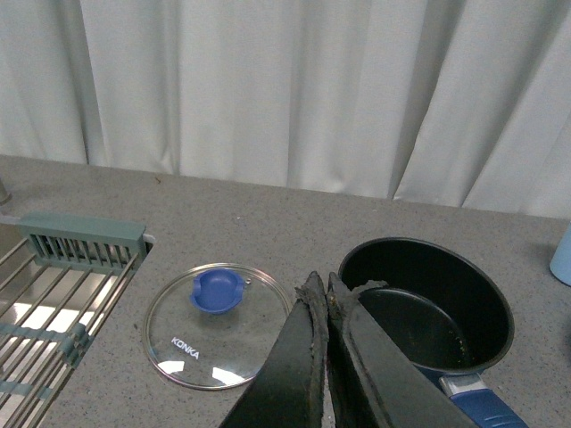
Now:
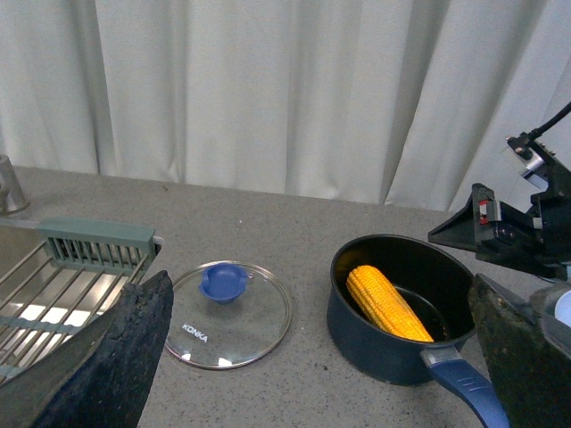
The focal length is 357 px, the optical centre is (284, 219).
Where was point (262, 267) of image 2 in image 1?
[261, 271]
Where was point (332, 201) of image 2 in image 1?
[337, 195]
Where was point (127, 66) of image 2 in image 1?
[113, 46]
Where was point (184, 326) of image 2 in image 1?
[173, 340]
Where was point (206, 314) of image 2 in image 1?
[199, 324]
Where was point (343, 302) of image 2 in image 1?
hidden
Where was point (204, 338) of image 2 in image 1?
[195, 354]
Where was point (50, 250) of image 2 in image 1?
[33, 247]
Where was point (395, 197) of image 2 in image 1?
[405, 191]
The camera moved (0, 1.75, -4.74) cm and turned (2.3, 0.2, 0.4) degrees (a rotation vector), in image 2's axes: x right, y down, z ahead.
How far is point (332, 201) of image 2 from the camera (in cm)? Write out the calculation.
Match in image 1: (337, 195)
Lens distortion: small
With the camera's turn undone = (337, 195) rotated by (-2.3, -0.2, -0.4) degrees = (336, 209)
Parallax in y = 209 - 201 = 8 px, too small to triangulate
Depth ~ 70.9 cm
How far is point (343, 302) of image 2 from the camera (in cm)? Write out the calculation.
Match in image 1: hidden, so can't triangulate
Depth ~ 37.0 cm
